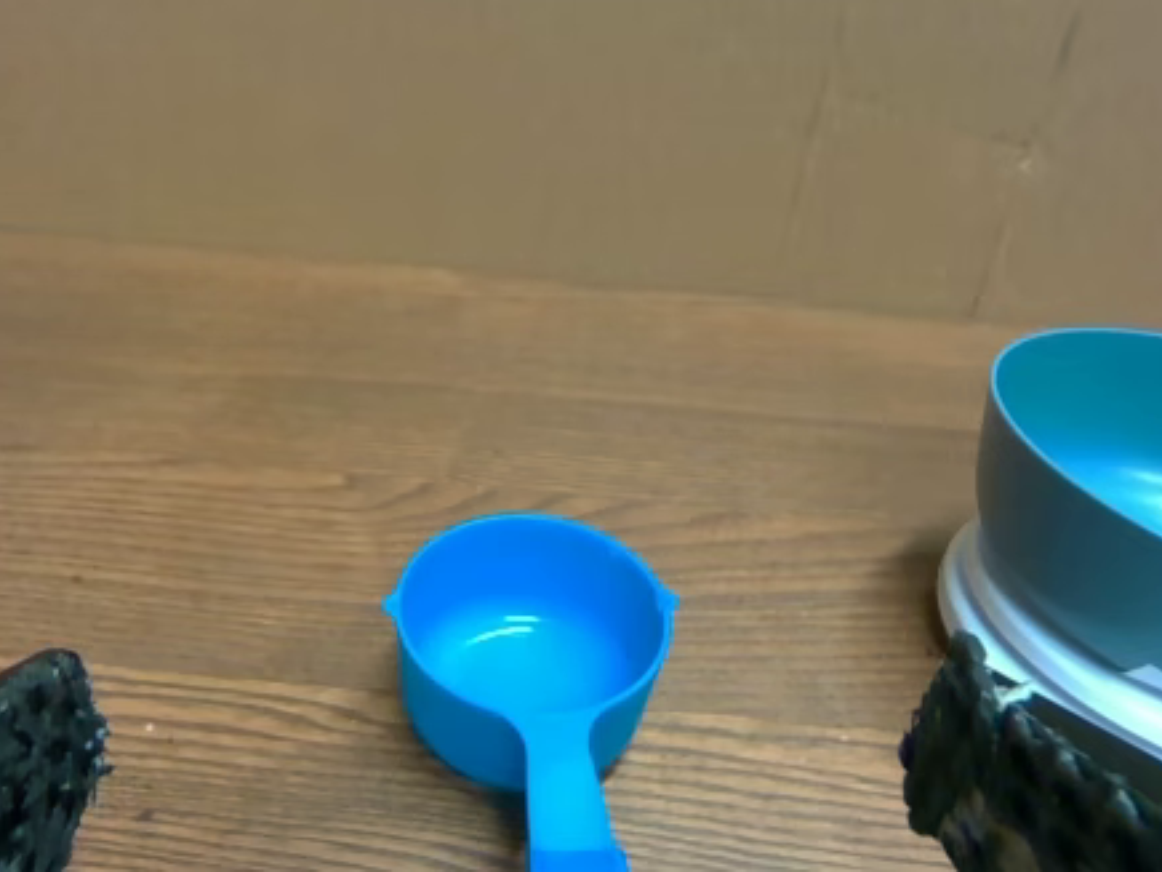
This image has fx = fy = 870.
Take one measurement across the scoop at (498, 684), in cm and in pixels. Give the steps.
Real size ≈ 7.1 cm
Opposite edges: (400, 665), (640, 712)
Size in pixels = sqrt((640 - 400)^2 + (712 - 665)^2) = 245 px
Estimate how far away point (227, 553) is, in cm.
34.8
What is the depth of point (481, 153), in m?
0.57
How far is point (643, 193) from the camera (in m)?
0.58
